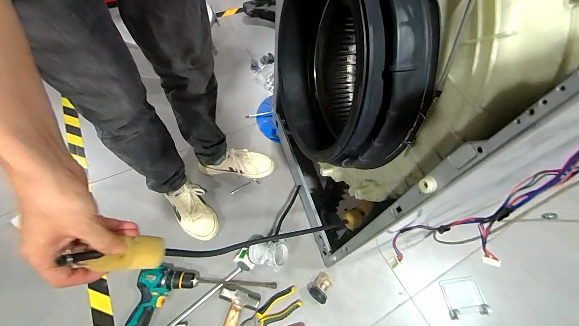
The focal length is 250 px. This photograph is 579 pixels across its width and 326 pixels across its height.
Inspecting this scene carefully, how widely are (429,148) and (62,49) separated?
0.560 meters

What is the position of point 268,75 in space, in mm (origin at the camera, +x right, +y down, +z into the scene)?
(-100, -410, 1165)

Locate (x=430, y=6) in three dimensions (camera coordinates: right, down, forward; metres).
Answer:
(0.173, -0.192, 0.304)

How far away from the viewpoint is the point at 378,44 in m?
0.330

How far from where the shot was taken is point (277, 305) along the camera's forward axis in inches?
27.71

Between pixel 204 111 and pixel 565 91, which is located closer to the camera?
pixel 565 91

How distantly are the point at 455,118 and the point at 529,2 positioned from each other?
0.128 meters

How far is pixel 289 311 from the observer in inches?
27.47

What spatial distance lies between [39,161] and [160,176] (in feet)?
1.592

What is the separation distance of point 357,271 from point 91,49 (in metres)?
0.835

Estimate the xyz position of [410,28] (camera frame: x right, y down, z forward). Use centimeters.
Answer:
(14.7, -16.2, 30.1)

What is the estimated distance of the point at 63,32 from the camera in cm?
36.3

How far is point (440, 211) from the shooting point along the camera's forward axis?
15.95 inches

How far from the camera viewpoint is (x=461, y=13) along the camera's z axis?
0.935 ft

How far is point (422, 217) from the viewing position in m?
0.426

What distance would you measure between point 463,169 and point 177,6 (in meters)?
0.533

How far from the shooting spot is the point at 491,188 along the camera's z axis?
336mm

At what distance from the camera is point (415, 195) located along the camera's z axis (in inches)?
11.94

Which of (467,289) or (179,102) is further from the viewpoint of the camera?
(467,289)

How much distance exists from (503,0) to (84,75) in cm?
57.3

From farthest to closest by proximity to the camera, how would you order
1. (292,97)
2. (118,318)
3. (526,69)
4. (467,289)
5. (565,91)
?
(467,289)
(118,318)
(292,97)
(526,69)
(565,91)

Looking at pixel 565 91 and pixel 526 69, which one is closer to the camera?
pixel 565 91

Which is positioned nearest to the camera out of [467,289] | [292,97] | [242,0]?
[292,97]
